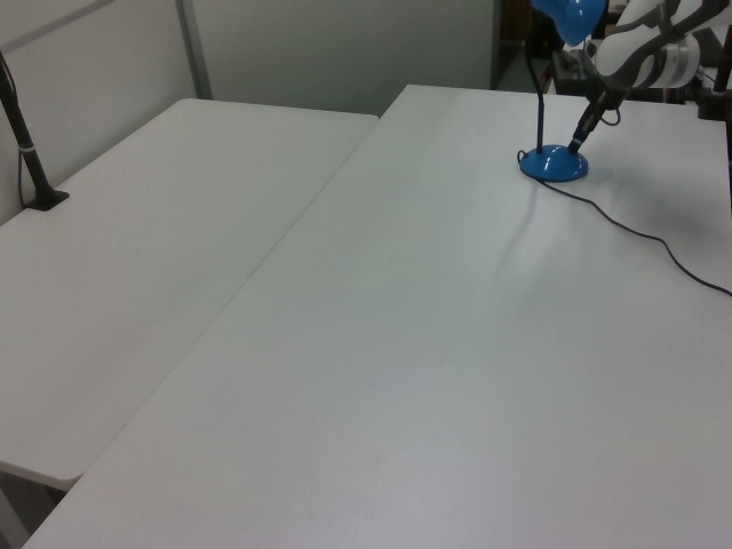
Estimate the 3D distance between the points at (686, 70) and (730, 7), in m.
0.18
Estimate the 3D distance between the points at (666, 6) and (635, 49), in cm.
7.6
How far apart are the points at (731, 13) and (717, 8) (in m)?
0.02
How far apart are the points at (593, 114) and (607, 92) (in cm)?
5.5
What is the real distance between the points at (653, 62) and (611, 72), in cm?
6.6
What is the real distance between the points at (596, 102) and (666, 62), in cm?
19.9
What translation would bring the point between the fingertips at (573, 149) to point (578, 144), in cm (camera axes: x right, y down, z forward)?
0.1, -0.4, -2.8
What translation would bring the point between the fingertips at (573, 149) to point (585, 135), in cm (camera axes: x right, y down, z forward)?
-0.5, -1.0, -9.4
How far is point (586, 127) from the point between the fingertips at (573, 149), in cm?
10.8
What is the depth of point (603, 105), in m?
1.34
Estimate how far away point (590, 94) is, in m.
1.34
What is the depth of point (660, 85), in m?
1.19
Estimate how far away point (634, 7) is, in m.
1.21
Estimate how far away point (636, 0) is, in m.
1.21
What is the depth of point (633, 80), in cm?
115.2
